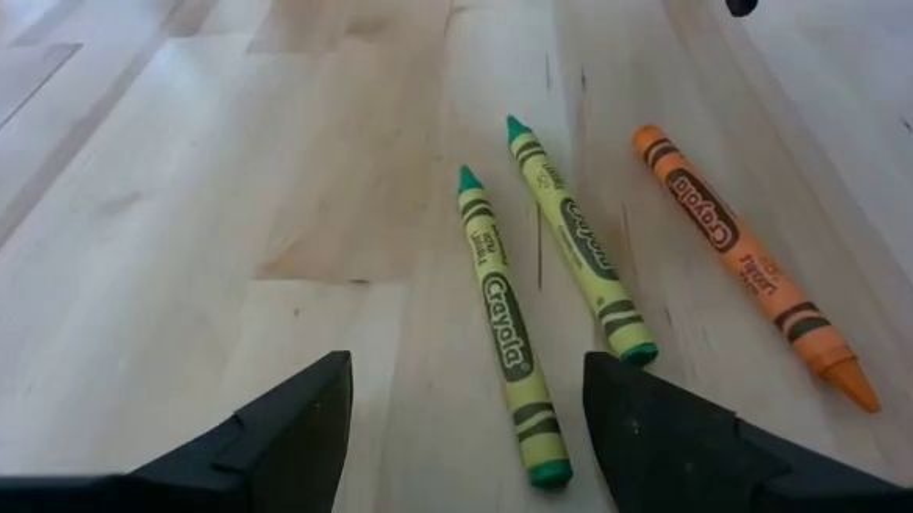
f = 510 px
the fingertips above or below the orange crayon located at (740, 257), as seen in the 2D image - Below.
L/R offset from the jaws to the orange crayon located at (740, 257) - Right by 0.066 m.
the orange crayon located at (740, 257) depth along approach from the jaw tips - 0.020 m.
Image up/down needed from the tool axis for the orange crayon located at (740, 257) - Up.
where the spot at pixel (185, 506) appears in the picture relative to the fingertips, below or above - Below.
